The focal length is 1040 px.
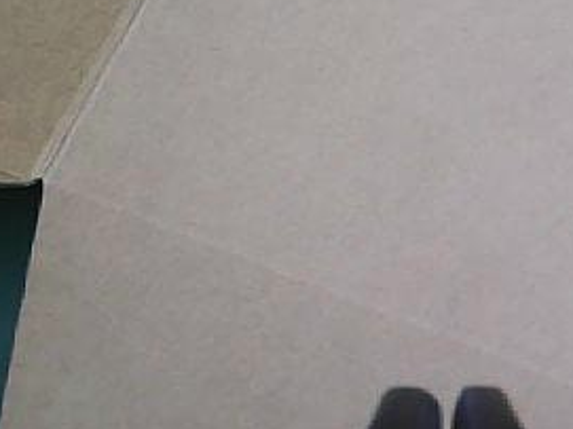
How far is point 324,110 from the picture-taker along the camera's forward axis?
0.966 ft

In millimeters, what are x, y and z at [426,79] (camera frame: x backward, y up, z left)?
(-292, 38, -39)

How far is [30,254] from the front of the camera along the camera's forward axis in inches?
11.70

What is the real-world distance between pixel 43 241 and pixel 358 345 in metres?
0.092

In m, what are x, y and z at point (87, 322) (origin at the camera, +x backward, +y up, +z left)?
(-0.286, -0.028, 0.051)

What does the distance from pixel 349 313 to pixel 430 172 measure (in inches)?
1.75

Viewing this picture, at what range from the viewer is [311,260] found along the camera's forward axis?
11.00 inches

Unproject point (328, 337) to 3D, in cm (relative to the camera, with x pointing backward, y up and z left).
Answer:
(-27.1, -3.2, -1.1)

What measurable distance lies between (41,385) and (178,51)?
0.100 meters

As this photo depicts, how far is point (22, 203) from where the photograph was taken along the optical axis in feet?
0.997

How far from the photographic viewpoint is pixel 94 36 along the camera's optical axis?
0.317m

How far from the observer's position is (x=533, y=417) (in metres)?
0.255

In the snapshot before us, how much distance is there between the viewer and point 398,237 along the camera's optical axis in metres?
0.277

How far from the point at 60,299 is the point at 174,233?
3.4 cm

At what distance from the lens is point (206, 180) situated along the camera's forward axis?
293 mm

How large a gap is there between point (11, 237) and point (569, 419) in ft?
0.518

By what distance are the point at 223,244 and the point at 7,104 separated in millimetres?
79

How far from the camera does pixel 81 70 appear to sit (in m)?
0.314
